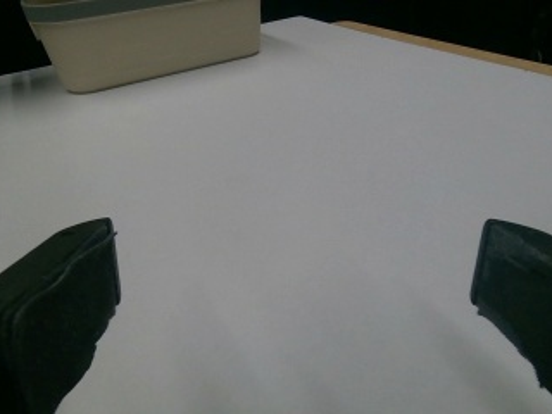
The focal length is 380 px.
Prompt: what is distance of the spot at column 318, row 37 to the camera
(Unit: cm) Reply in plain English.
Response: 53.8 cm.

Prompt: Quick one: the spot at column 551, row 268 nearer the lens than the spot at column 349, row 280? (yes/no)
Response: Yes.

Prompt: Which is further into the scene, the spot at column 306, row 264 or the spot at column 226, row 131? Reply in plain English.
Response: I'd go with the spot at column 226, row 131.

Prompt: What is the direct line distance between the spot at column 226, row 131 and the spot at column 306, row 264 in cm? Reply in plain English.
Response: approx 16.2 cm

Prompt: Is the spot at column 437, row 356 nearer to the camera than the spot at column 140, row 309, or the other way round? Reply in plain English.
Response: Looks like the spot at column 437, row 356.

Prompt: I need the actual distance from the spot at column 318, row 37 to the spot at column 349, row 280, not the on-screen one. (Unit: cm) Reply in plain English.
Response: 45.4 cm

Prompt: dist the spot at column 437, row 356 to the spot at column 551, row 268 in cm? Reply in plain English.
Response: That's roughly 9.1 cm.

